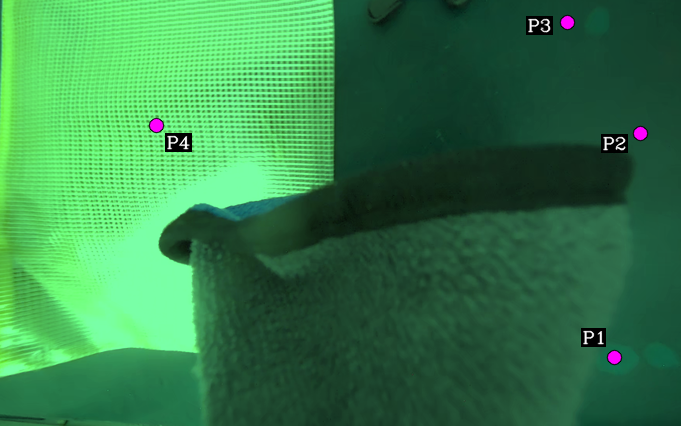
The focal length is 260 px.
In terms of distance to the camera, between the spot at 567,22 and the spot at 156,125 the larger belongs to the spot at 156,125.
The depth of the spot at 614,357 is 0.142 meters.
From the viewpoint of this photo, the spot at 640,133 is 0.124 meters away.
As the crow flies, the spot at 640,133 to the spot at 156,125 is 0.254 meters.
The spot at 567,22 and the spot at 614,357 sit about 0.159 meters from each other.
